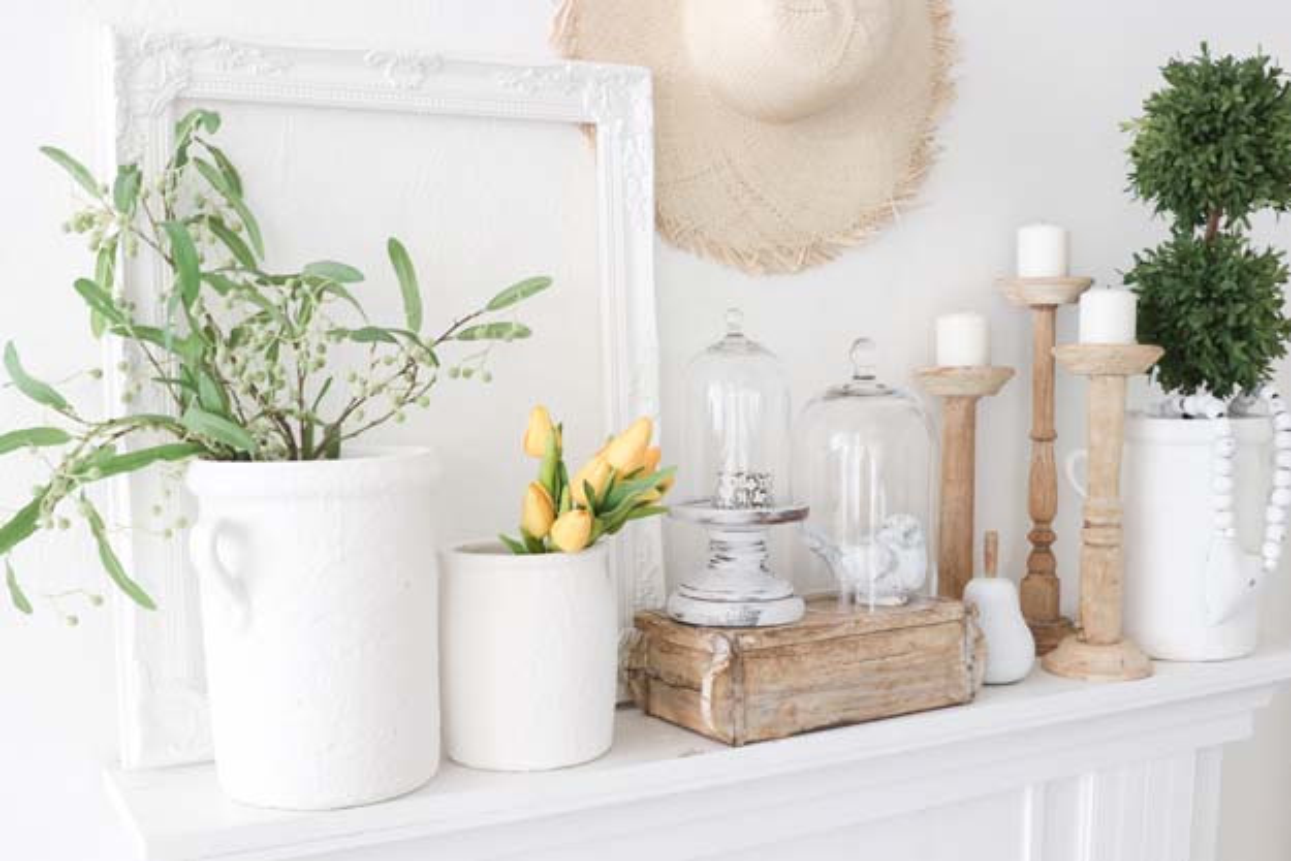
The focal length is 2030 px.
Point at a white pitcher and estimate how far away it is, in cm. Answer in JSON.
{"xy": [1186, 539], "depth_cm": 185.8}
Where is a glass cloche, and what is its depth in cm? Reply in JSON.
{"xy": [738, 484], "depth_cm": 171.9}
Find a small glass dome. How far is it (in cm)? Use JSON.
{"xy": [868, 484], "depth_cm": 181.0}
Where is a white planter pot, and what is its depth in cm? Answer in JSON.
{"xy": [321, 626], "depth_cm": 147.5}
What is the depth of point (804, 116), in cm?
181.6
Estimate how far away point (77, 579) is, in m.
1.575
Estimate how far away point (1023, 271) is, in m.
1.929
